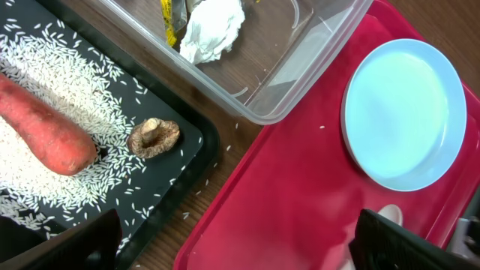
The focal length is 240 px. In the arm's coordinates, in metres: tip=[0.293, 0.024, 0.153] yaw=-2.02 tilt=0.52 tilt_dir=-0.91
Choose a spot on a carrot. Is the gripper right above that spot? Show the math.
Carrot: at (61, 145)
Where the gripper would land: (201, 169)
Gap right in the picture ≈ -0.112 m
Gap up in the picture ≈ 0.025 m
Picture right, in the arm's axes = (cos(yaw), sin(yaw)) = (cos(-2.02), sin(-2.02)) = (-0.434, -0.901)
Picture up, in the arm's axes = (-sin(yaw), cos(yaw)) = (0.901, -0.434)
Move = gap right × picture right + gap up × picture up = -0.112 × (-0.434, -0.901) + 0.025 × (0.901, -0.434) = (0.071, 0.090) m
New position = tip + move = (0.293, 0.024) + (0.071, 0.090) = (0.364, 0.114) m
Distance to move = √(0.071² + 0.090²) = 0.115 m
Lined up (within 0.02 m)? 0.115 ≥ 0.02, so no
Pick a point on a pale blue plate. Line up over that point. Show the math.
Pale blue plate: at (403, 109)
Where the gripper would land: (201, 169)
Gap right in the picture ≈ 0.261 m
Gap up in the picture ≈ 0.071 m
Picture right, in the arm's axes = (cos(yaw), sin(yaw)) = (cos(-2.02), sin(-2.02)) = (-0.434, -0.901)
Picture up, in the arm's axes = (-sin(yaw), cos(yaw)) = (0.901, -0.434)
Move = gap right × picture right + gap up × picture up = 0.261 × (-0.434, -0.901) + 0.071 × (0.901, -0.434) = (-0.049, -0.266) m
New position = tip + move = (0.293, 0.024) + (-0.049, -0.266) = (0.244, -0.242) m
Distance to move = √((-0.049)² + (-0.266)²) = 0.270 m
Lined up before the move (within 0.02 m)? 0.270 ≥ 0.02, so no
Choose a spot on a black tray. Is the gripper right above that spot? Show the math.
Black tray: at (170, 108)
Where the gripper would land: (201, 169)
Gap right in the picture ≈ -0.031 m
Gap up in the picture ≈ 0.060 m
Picture right, in the arm's axes = (cos(yaw), sin(yaw)) = (cos(-2.02), sin(-2.02)) = (-0.434, -0.901)
Picture up, in the arm's axes = (-sin(yaw), cos(yaw)) = (0.901, -0.434)
Move = gap right × picture right + gap up × picture up = -0.031 × (-0.434, -0.901) + 0.060 × (0.901, -0.434) = (0.068, 0.002) m
New position = tip + move = (0.293, 0.024) + (0.068, 0.002) = (0.361, 0.026) m
Distance to move = √(0.068² + 0.002²) = 0.068 m
Lined up (within 0.02 m)? 0.068 ≥ 0.02, so no
